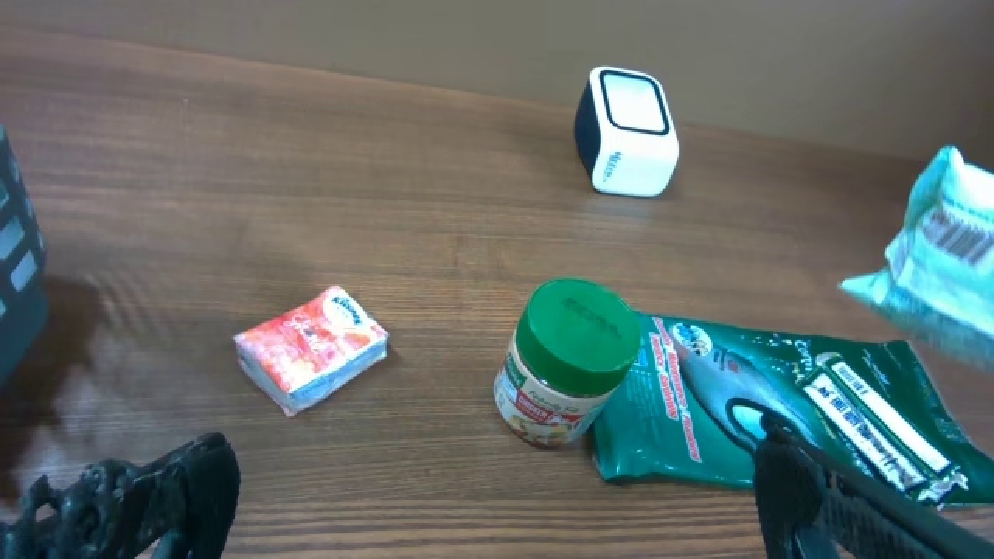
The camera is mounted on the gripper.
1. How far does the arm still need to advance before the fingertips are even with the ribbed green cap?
16.2 cm.
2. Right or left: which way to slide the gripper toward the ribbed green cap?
Right.
